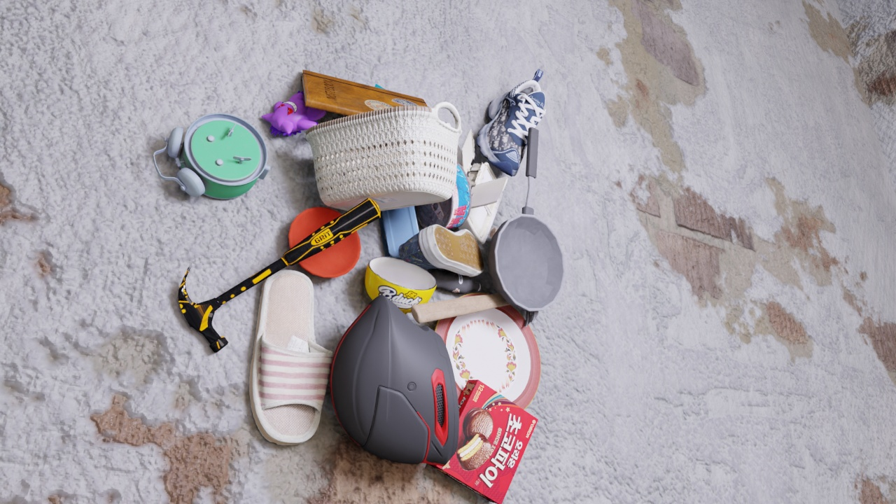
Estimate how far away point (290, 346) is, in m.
0.924
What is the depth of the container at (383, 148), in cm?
104.4
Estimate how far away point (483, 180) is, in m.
1.142
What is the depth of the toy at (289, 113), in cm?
109.0
